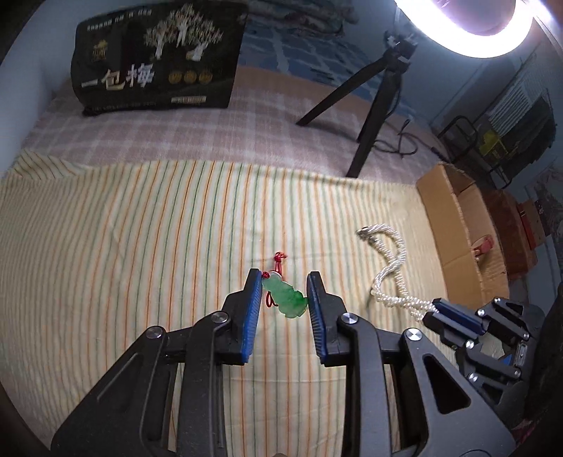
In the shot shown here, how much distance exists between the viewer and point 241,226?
0.19 m

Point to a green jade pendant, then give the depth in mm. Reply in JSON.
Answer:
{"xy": [286, 296], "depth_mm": 122}

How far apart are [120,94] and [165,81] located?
0.07m

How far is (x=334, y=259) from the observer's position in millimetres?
205

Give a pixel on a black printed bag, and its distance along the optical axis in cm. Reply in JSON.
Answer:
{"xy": [158, 63], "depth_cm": 17.8}

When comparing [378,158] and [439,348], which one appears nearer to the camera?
[439,348]

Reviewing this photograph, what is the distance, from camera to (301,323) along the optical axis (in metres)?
0.17

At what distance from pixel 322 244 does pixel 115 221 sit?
198 millimetres

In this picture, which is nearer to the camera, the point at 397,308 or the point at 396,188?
the point at 397,308

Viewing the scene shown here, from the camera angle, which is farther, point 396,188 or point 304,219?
point 396,188

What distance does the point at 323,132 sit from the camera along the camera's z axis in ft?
1.00

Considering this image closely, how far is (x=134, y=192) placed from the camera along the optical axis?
0.17m

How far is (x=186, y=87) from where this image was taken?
21.5cm

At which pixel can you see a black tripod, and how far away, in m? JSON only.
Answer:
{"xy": [373, 116], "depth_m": 0.215}

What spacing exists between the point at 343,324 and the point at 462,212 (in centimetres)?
45.2

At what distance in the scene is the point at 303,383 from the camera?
0.14m

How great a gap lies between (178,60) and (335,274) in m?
0.30

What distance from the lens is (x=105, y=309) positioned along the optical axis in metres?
0.12

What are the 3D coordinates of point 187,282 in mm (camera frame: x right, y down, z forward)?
(-75, 47, 155)

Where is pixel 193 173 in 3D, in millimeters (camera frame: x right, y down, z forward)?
(-88, -48, 199)
